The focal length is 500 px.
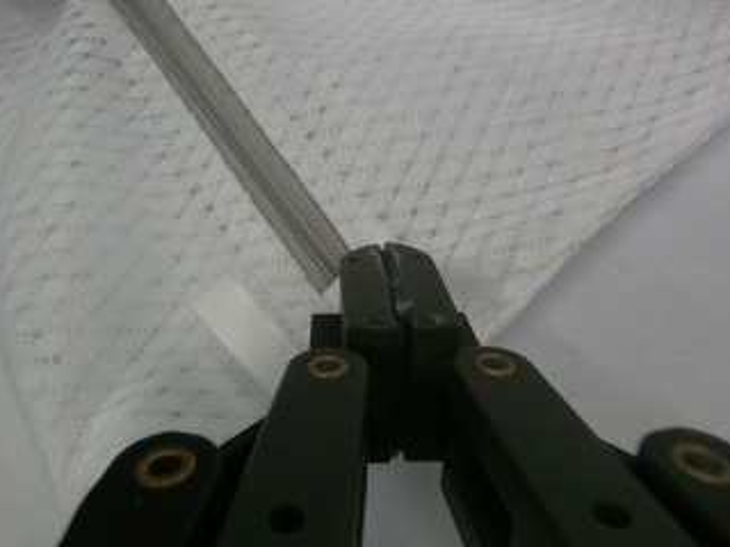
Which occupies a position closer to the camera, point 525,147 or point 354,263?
point 354,263

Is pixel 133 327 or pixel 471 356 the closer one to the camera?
pixel 471 356

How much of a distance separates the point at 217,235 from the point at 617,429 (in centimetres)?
9.3

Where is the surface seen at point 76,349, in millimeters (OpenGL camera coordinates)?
(-58, -15, -97)

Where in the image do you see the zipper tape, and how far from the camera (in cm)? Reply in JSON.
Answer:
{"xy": [222, 126], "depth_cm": 12.8}

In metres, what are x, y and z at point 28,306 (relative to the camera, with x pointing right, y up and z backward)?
(-0.071, -0.007, -0.102)

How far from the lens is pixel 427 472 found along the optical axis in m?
0.101

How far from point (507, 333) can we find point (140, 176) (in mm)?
97

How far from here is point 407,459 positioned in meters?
0.078

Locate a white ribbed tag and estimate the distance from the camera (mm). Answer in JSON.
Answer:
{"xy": [238, 317], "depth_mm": 93}

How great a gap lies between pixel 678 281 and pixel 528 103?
0.193ft

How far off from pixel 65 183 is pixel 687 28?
0.169 metres

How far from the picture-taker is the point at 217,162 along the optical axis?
4.80 inches

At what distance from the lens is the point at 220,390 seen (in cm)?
9.3

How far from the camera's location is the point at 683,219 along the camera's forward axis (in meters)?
0.117

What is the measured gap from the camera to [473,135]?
0.132m

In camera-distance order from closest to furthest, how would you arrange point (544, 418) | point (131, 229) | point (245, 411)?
point (544, 418), point (245, 411), point (131, 229)

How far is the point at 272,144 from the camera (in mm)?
129

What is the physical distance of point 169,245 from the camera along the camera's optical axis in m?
0.112
